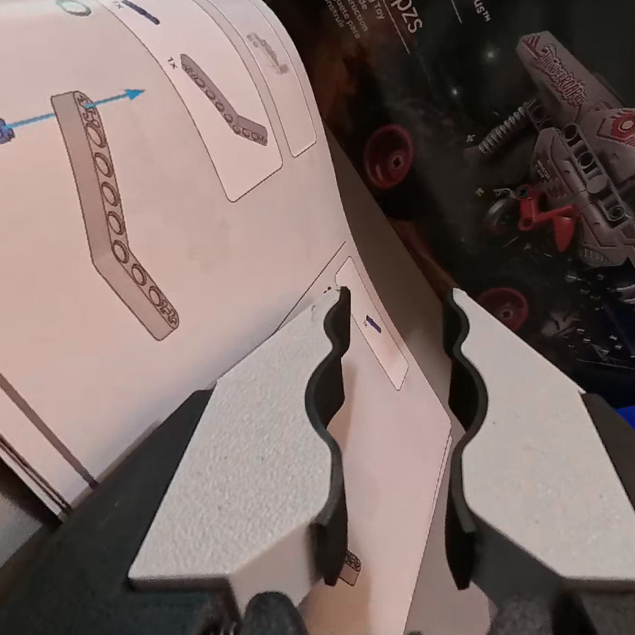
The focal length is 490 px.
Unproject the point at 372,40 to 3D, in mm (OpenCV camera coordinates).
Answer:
(22, -96, 175)

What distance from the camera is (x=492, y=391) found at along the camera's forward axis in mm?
88

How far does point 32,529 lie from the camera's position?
8.8 cm

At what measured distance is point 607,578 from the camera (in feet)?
0.183

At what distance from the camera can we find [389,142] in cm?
19.7

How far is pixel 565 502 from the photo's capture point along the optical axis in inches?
2.59

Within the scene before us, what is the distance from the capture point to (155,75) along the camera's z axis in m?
0.117

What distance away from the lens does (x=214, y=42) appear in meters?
0.132

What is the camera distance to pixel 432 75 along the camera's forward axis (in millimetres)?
175

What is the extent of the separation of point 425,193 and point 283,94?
83 mm

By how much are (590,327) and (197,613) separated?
0.752ft

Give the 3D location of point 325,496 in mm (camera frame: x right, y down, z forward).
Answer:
(2, 27, 73)

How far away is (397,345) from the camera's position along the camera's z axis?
199mm

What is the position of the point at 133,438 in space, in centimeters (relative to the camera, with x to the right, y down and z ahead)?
(-3.3, 2.4, 10.2)
